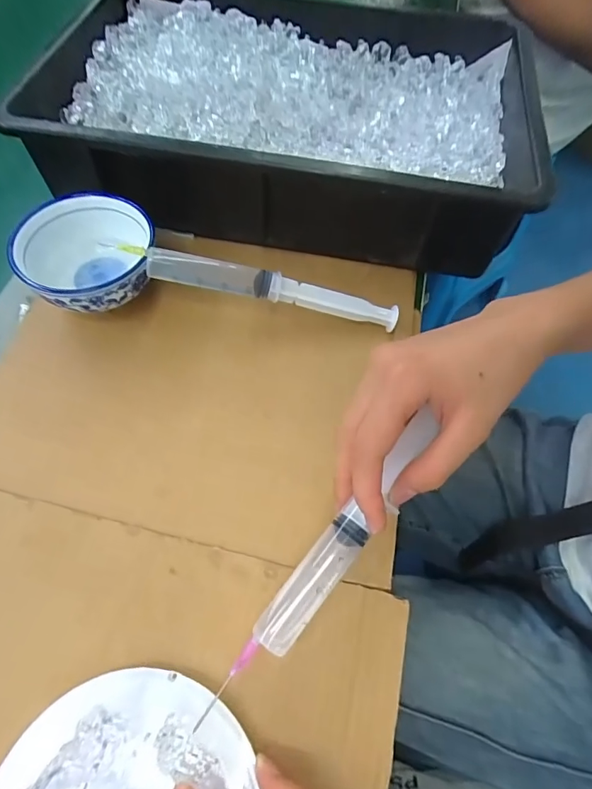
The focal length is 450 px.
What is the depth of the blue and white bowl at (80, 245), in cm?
34.9
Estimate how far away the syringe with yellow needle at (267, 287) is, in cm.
33.6
